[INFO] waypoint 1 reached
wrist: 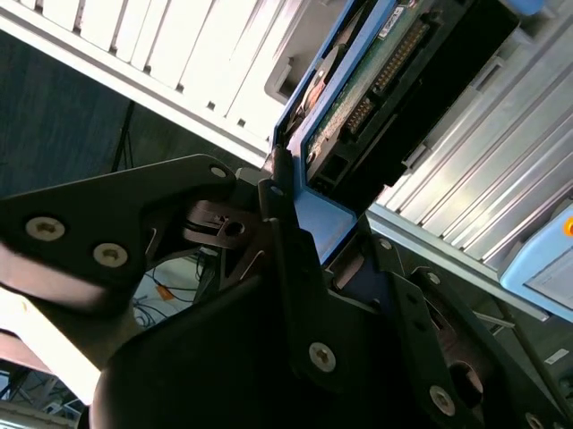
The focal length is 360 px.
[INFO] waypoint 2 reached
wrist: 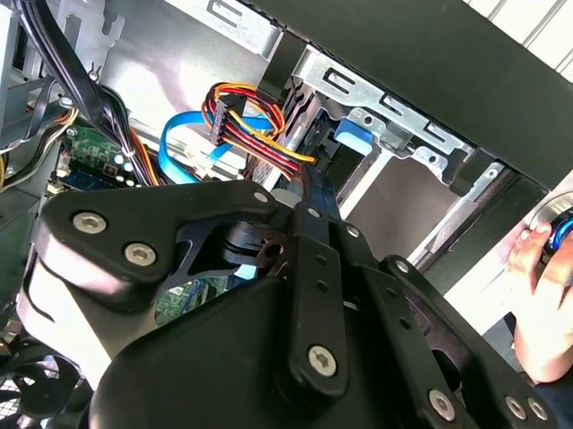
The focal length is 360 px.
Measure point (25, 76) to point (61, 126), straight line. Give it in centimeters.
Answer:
About 4.6 centimetres
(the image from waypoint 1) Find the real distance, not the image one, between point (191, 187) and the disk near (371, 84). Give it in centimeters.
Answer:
About 6.8 centimetres
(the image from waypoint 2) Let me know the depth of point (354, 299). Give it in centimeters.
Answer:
About 10.2 centimetres
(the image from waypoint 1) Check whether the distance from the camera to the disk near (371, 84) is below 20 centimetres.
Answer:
Yep
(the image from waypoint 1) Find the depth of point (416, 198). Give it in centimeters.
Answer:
About 46.7 centimetres
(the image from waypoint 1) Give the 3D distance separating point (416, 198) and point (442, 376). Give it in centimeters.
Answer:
About 41.6 centimetres
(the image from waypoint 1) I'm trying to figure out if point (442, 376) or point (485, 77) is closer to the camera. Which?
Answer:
Point (442, 376)
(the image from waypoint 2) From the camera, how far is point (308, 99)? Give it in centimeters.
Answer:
About 19.1 centimetres
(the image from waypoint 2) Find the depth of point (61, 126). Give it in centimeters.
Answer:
About 27.9 centimetres
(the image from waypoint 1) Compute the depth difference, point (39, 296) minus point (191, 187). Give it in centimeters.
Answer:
About -3.4 centimetres
